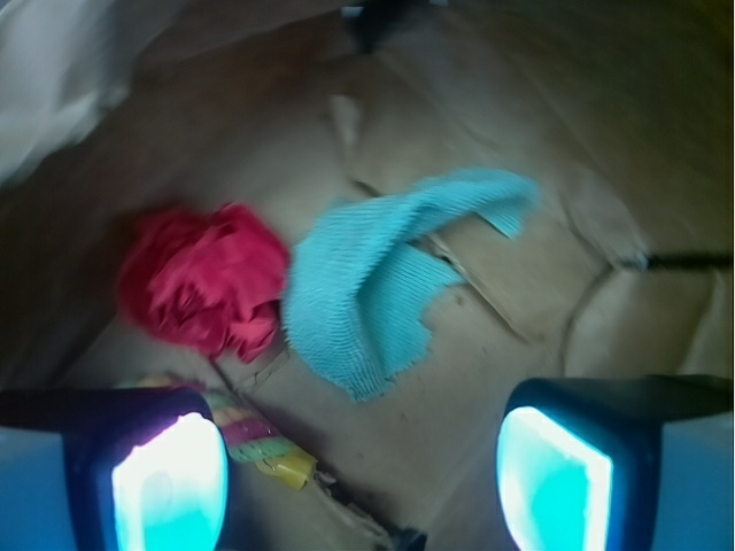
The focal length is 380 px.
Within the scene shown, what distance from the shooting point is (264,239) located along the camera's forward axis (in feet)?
0.44

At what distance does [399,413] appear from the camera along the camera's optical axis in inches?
6.65

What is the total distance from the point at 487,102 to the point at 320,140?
0.07 metres

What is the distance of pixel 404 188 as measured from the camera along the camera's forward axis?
169 mm

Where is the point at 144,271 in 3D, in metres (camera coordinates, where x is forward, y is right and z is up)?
(0.130, -0.071, 0.003)

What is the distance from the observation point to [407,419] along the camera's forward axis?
6.65 inches

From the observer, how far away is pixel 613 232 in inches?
6.54

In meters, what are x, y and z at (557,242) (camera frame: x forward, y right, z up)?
(0.171, 0.096, 0.018)

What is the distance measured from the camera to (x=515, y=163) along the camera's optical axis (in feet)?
0.56

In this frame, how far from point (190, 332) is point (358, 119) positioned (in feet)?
0.37

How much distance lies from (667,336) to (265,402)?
0.606 ft

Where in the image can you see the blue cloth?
(368, 277)

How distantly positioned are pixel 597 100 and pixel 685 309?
0.11 m

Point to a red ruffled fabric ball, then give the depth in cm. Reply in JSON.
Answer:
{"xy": [207, 281], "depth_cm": 12.0}

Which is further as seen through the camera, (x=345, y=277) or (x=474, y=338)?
(x=474, y=338)

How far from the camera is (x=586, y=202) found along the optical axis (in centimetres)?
16.8

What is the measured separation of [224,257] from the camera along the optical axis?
124mm

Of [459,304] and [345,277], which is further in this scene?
[459,304]

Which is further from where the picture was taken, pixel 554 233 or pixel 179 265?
pixel 554 233
